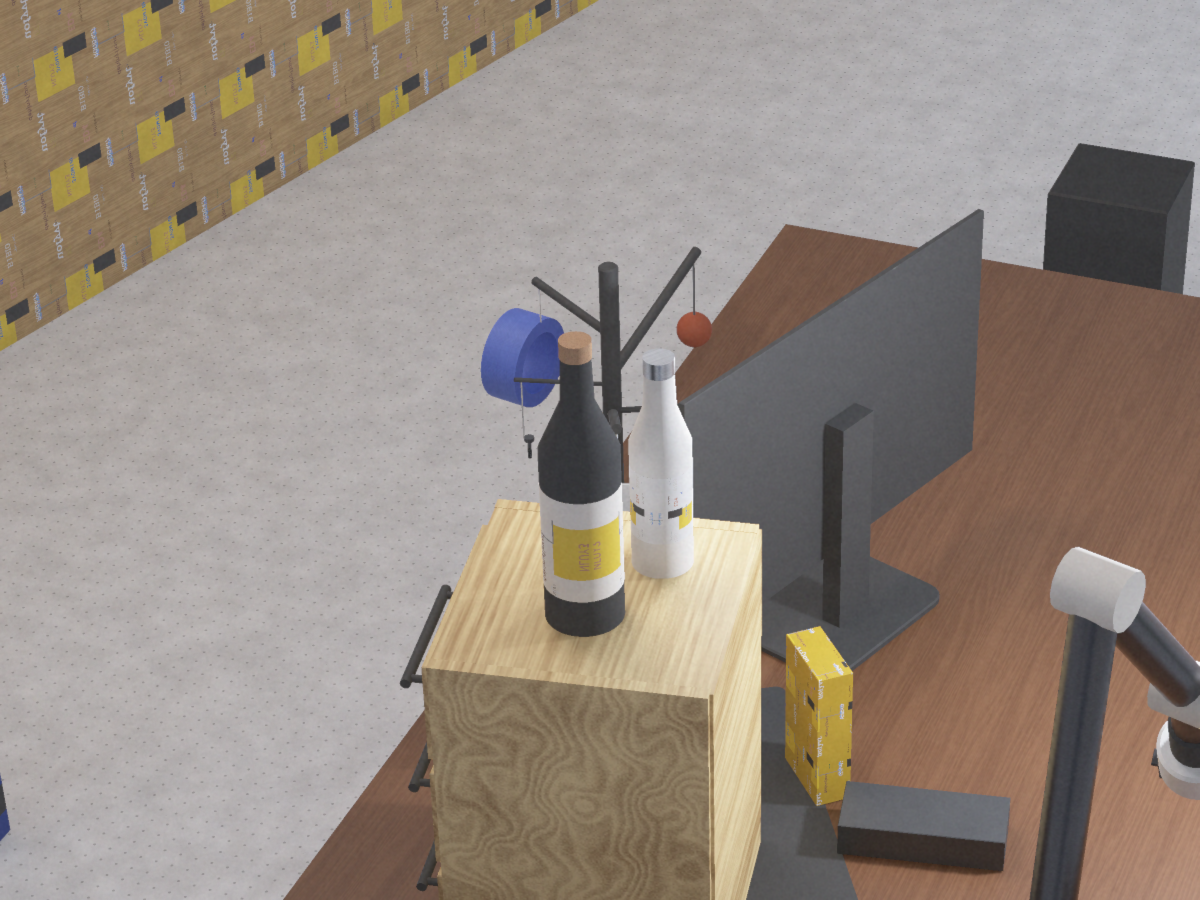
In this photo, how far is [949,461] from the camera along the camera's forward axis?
353.7 cm

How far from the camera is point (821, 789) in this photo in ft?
10.37

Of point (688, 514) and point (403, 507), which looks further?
point (403, 507)

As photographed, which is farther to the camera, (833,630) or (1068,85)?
(1068,85)

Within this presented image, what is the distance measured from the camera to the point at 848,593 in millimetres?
3409

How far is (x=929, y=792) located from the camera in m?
3.13

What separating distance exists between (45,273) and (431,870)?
2.82 metres

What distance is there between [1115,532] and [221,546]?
1.89 m

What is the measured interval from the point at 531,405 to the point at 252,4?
2483mm

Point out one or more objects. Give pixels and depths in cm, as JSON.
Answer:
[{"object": "box", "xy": [923, 825], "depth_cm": 308.2}]

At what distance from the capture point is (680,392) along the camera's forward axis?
3873mm

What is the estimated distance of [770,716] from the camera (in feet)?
10.84

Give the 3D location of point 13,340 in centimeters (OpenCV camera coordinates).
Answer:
(-109.7, -20.5, 555.7)

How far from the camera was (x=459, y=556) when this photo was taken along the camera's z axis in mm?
4945

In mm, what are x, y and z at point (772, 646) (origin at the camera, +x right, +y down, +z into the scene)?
(197, 225, 3396)

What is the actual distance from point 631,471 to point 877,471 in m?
0.68

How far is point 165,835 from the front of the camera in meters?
4.37

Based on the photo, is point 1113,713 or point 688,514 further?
point 1113,713
